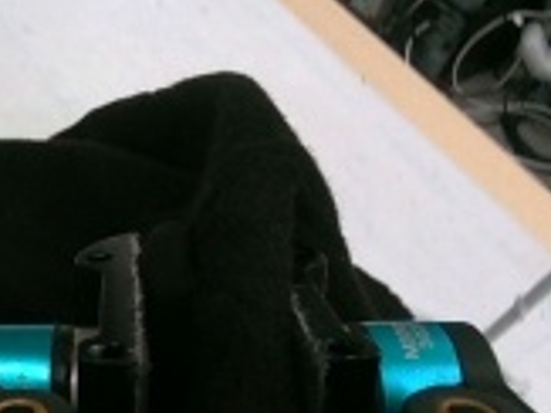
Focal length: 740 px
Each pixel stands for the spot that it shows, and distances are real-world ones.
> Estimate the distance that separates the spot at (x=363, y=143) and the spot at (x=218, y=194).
0.36 m
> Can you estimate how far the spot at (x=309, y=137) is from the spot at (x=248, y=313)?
0.37 m
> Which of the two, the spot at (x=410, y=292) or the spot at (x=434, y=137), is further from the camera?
the spot at (x=434, y=137)
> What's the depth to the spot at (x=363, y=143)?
0.48 m
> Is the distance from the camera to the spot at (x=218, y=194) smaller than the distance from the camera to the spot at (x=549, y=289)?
yes
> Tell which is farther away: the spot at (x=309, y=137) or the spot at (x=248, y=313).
the spot at (x=309, y=137)
